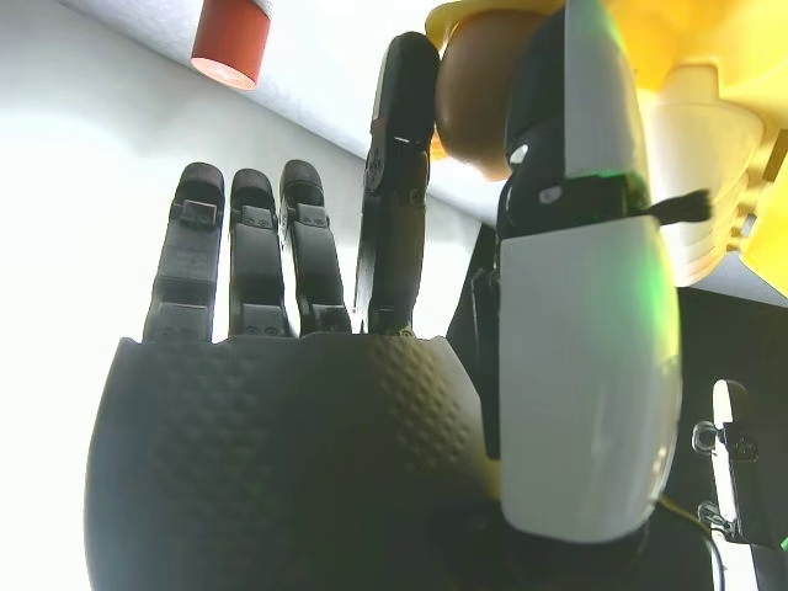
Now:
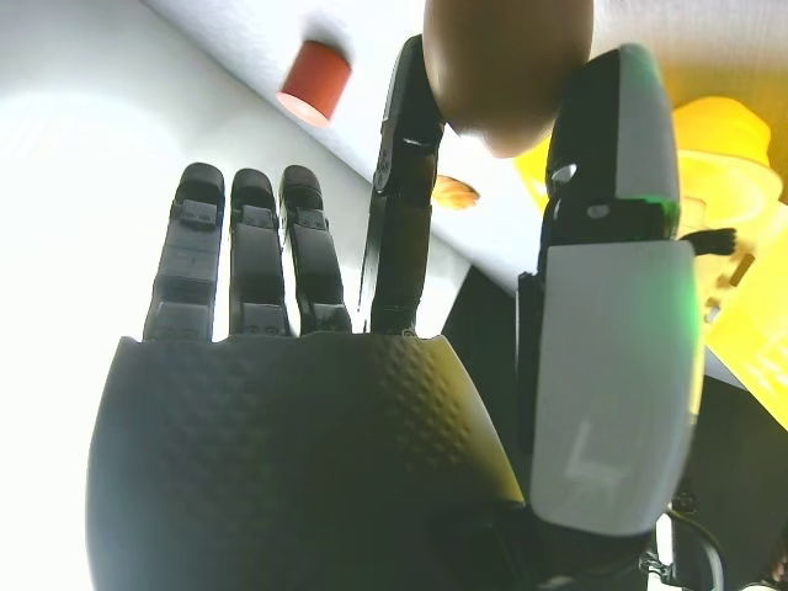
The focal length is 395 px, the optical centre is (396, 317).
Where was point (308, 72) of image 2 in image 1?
[221, 29]
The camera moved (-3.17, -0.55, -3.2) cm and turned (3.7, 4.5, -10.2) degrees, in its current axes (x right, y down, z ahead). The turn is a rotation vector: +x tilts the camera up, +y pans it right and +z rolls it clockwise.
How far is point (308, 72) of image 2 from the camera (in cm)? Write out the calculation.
Match in image 1: (221, 29)
Lens distortion: too large to triangulate
Estimated depth ≈ 26.1 cm
